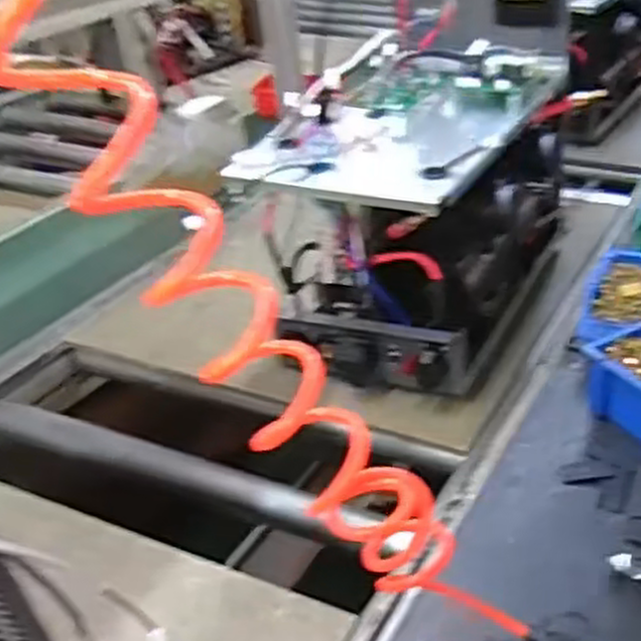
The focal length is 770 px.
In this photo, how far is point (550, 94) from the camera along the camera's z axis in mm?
1046

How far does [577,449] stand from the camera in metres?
0.801

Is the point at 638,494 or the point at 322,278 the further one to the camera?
the point at 322,278

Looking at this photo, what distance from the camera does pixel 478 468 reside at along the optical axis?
31.50 inches

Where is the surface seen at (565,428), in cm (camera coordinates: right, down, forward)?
(27.7, 12.1, 83.4)

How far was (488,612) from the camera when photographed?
1.965 ft

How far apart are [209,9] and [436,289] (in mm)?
1588

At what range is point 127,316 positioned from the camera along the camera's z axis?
1.171m

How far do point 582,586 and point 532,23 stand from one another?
77.3cm

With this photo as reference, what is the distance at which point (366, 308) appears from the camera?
36.75 inches

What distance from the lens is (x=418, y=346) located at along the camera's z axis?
34.17 inches

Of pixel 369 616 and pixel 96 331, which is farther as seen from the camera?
pixel 96 331

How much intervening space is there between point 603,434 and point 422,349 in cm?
22.5

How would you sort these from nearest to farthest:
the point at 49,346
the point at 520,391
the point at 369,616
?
the point at 369,616 → the point at 520,391 → the point at 49,346

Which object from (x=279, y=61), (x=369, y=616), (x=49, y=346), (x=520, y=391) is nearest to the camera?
(x=369, y=616)

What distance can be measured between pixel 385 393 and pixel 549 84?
47.4 centimetres

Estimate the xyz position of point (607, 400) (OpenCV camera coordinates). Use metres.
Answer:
(0.315, 0.086, 0.805)

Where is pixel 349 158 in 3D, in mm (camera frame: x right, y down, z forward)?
(37, -175, 893)

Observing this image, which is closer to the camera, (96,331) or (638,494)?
(638,494)

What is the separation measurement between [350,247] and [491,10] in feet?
1.405

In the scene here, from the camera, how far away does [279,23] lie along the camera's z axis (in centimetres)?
147.5

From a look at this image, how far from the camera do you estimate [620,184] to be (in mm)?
1378

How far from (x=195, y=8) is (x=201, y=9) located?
0.016 metres
